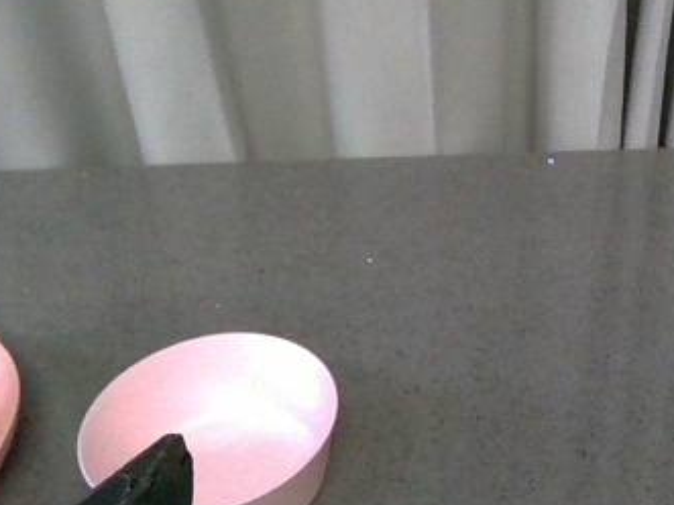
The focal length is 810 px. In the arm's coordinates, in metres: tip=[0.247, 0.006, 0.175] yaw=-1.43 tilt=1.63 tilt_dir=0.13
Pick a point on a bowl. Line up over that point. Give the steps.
Bowl: at (249, 398)
Where the gripper would land: below the picture
Error right in the picture ≈ -0.130 m
Error up in the picture ≈ 0.291 m
Picture right, in the arm's axes = (cos(yaw), sin(yaw)) = (cos(-1.43), sin(-1.43)) = (0.140, -0.990)
Picture up, in the arm's axes = (-sin(yaw), cos(yaw)) = (0.990, 0.140)
Move = error right · picture right + error up · picture up = -0.130 · (0.140, -0.990) + 0.291 · (0.990, 0.140) = (0.270, 0.169) m
Target = tip + move = (0.247, 0.006) + (0.270, 0.169) = (0.517, 0.175) m
Distance to move = √(0.270² + 0.169²) = 0.319 m
Lined up before the move (within 0.02 m)? 0.319 ≥ 0.02, so no
